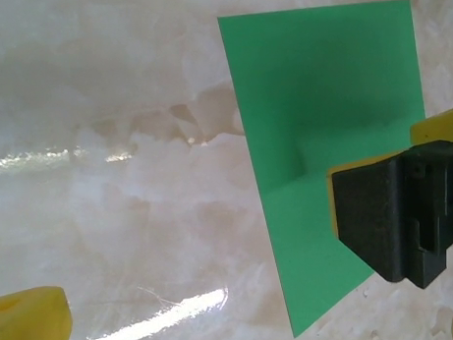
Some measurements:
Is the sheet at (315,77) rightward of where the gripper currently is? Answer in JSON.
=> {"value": true}
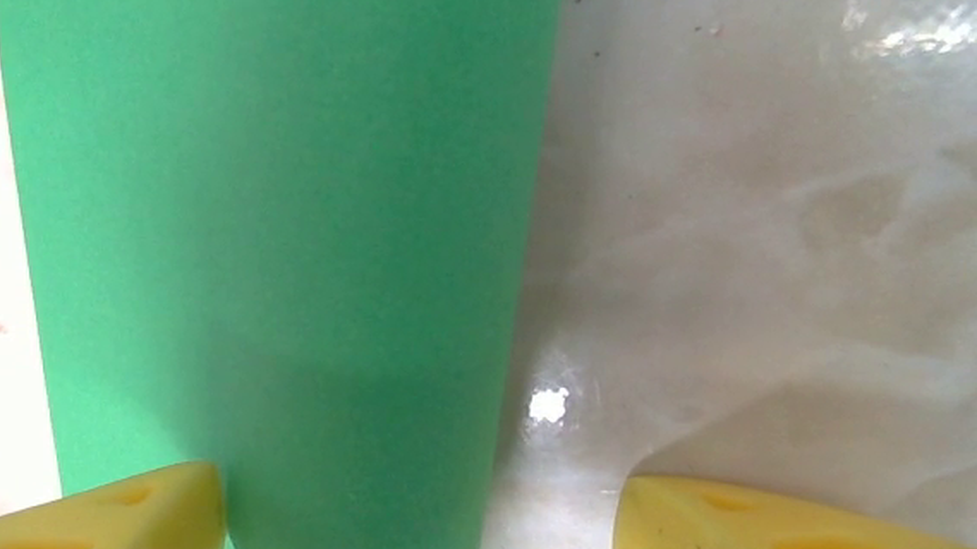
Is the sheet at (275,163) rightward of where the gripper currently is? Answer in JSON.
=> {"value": false}
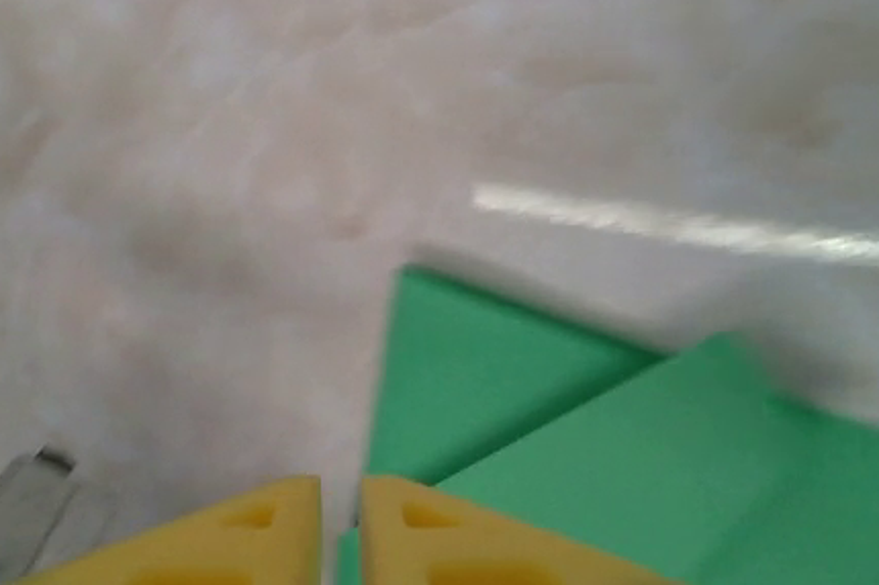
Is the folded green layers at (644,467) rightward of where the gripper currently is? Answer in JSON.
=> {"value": true}
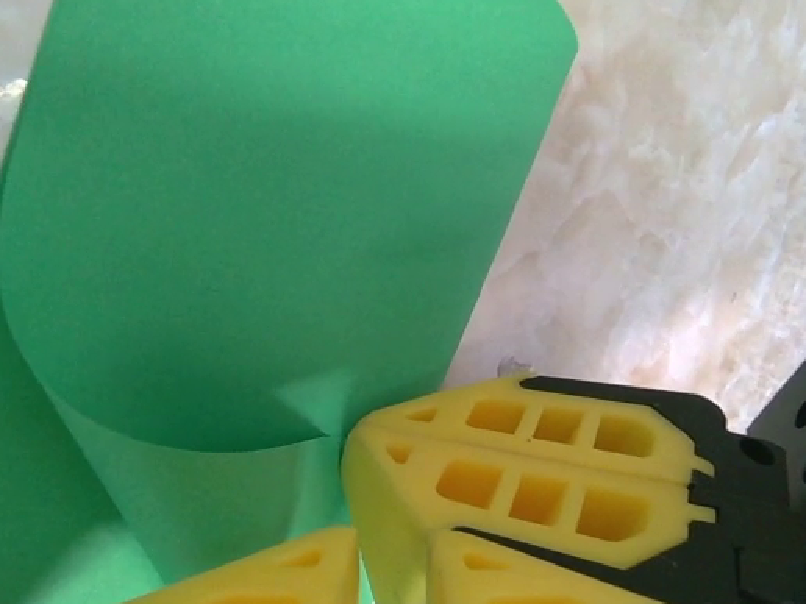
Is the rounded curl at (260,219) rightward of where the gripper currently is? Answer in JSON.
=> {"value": false}
